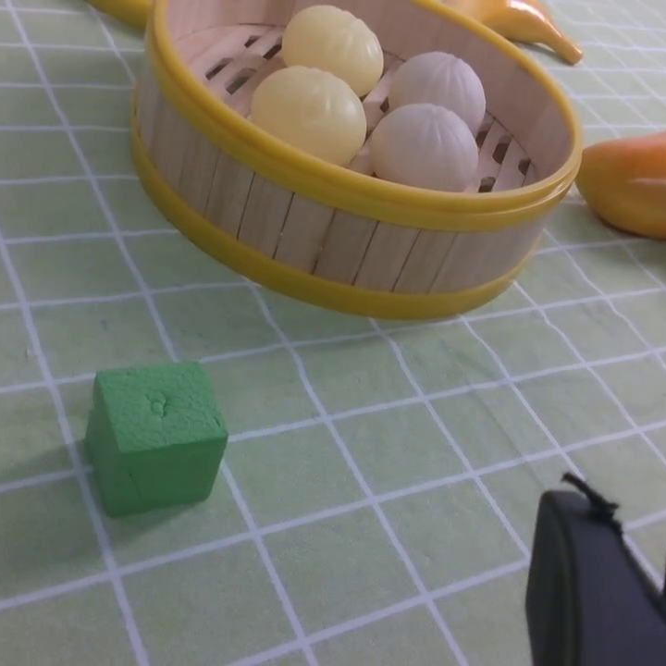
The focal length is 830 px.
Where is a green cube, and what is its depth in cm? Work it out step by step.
Position in the image: (155, 437)
Endpoints: (143, 367), (169, 506)
Apparent size = √((169 − 143)² + (506 − 367)²) = 141 px
Actual size ≈ 4.7 cm
Distance from the camera = focal length × actual size / apparent size = 830 × 4.7 / 141 = 27.7 cm
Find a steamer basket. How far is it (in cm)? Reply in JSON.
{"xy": [377, 248], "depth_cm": 35.3}
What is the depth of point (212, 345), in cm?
33.8
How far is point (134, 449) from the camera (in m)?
0.250
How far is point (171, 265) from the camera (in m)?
0.364
